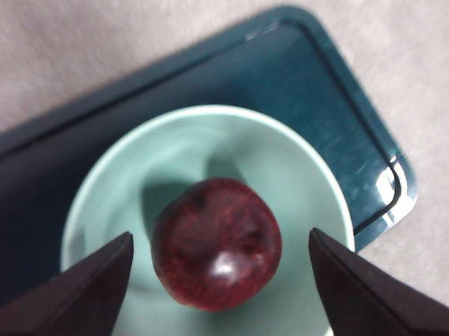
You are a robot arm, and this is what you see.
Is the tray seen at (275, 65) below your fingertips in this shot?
no
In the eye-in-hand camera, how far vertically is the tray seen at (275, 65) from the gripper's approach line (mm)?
up 51 mm
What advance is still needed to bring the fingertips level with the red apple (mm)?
about 13 mm
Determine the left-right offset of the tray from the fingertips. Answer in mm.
right 34 mm
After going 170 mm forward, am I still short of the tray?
no
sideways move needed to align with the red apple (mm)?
left 4 mm
